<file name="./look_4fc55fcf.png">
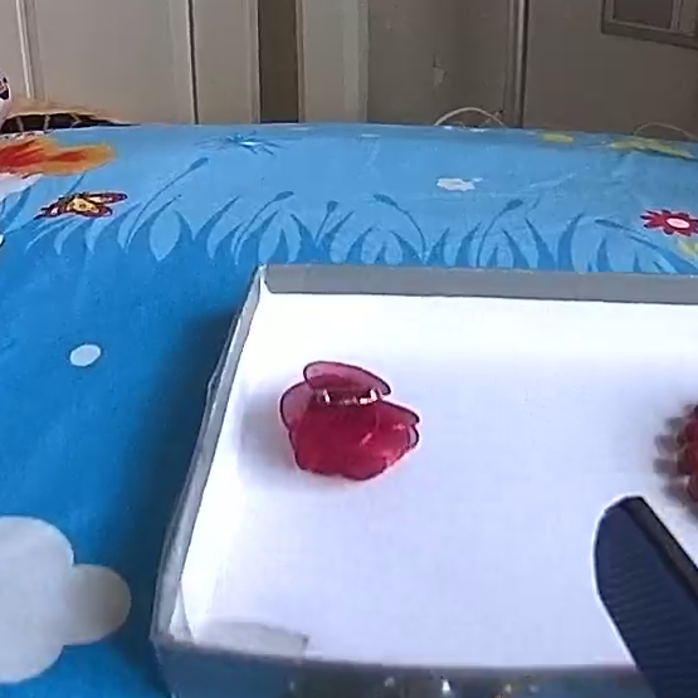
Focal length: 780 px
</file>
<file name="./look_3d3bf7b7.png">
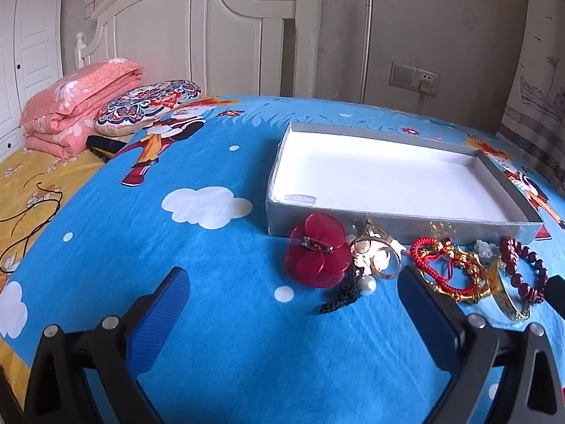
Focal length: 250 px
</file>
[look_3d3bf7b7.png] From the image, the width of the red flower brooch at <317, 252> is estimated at 43 mm.
